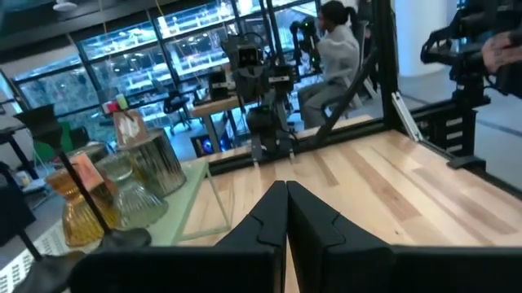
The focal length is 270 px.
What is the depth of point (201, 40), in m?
3.487
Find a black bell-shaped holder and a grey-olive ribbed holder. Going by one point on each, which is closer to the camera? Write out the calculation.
Black bell-shaped holder: at (44, 126), depth: about 23.9 cm
Grey-olive ribbed holder: at (160, 172), depth: about 38.4 cm
Compare the depths: 23.9 < 38.4
Closer to the camera: black bell-shaped holder
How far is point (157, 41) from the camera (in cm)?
349.7
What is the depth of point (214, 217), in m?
0.583
